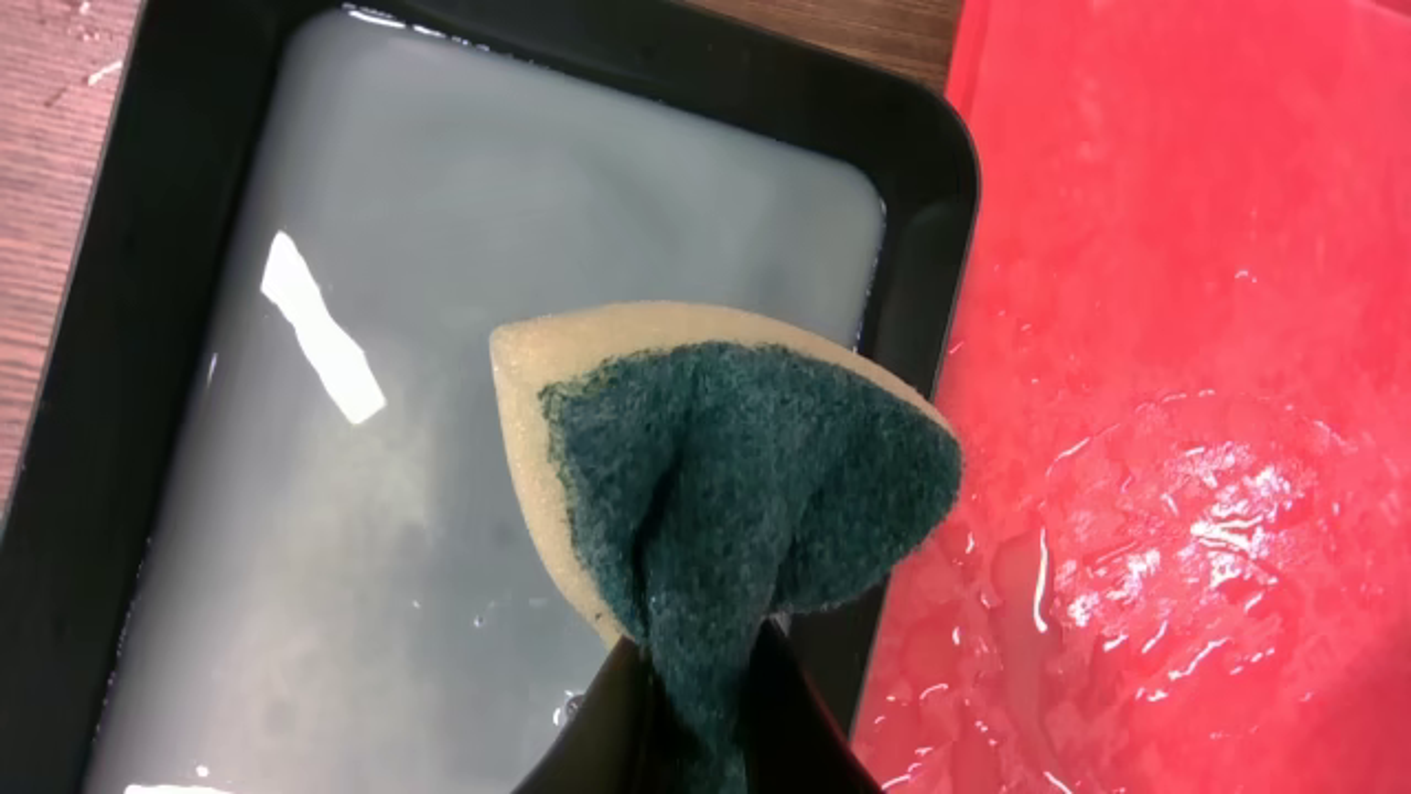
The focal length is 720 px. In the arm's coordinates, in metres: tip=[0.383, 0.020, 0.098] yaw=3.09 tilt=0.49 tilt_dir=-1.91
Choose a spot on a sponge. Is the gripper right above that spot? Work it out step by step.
Sponge: at (737, 464)
Where the gripper would land: (698, 651)
Error right in the picture ≈ 0.002 m
Error up in the picture ≈ 0.026 m
Picture right, in the arm's axes = (cos(yaw), sin(yaw)) = (cos(3.09), sin(3.09)) = (-0.999, 0.052)
Picture up, in the arm's axes = (-sin(yaw), cos(yaw)) = (-0.052, -0.999)
Move = error right × picture right + error up × picture up = 0.002 × (-0.999, 0.052) + 0.026 × (-0.052, -0.999) = (-0.003, -0.026) m
Target = tip + move = (0.383, 0.020) + (-0.003, -0.026) = (0.380, -0.006) m
Length of the move = √((-0.003)² + (-0.026)²) = 0.026 m
Lined up (within 0.02 m)? 0.026 ≥ 0.02, so no
